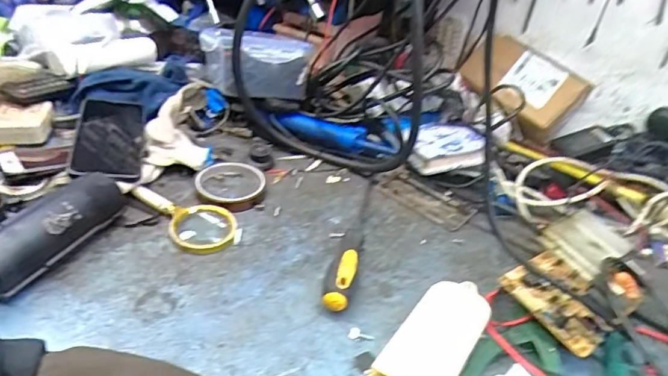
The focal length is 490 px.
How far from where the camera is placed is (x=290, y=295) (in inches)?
19.17

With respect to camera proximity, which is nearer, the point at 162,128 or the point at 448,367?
the point at 448,367

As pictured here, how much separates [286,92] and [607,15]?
499mm

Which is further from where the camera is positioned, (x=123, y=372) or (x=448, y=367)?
(x=448, y=367)

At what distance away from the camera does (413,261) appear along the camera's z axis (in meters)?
0.550

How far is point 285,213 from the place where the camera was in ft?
1.969

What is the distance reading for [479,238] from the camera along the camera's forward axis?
594 millimetres

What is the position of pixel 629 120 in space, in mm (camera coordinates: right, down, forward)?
(481, -109, 793)

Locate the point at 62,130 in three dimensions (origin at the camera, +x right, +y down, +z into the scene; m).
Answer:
(-0.376, -0.080, 0.673)

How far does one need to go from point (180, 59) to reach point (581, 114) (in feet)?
2.182

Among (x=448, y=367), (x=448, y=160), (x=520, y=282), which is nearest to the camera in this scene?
(x=448, y=367)

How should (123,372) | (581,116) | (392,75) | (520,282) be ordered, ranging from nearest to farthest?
(123,372) < (520,282) < (392,75) < (581,116)

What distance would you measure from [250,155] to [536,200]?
1.235ft

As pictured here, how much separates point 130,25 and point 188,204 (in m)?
0.372

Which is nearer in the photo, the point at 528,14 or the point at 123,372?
the point at 123,372

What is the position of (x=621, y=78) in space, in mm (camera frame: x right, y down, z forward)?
(457, -175, 772)

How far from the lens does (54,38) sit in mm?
714

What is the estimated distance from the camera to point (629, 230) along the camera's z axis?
23.13 inches

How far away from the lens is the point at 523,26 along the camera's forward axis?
828 millimetres

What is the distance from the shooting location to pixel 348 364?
0.428 m

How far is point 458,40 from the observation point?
81.3 centimetres

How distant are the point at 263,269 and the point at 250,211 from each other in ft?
0.321

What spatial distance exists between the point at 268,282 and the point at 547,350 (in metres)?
0.273
